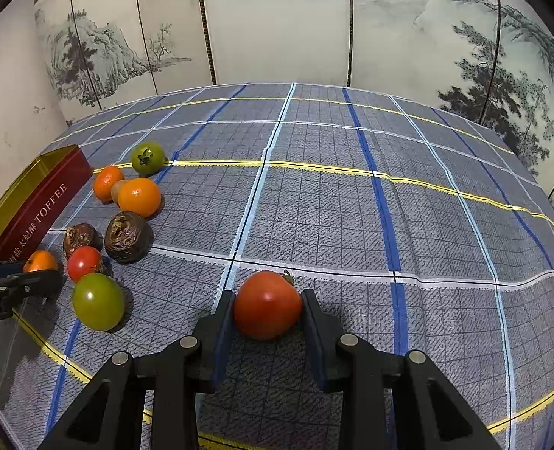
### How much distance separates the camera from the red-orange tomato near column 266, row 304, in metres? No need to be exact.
I'd say 0.10 metres.

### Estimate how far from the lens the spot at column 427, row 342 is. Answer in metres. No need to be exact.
About 0.10 metres.

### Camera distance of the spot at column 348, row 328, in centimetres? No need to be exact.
About 11 centimetres from the camera.

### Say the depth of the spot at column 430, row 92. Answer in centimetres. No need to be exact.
Maybe 56 centimetres.

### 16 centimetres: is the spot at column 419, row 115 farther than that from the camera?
yes

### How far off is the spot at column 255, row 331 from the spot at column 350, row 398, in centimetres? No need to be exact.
My estimate is 6 centimetres.

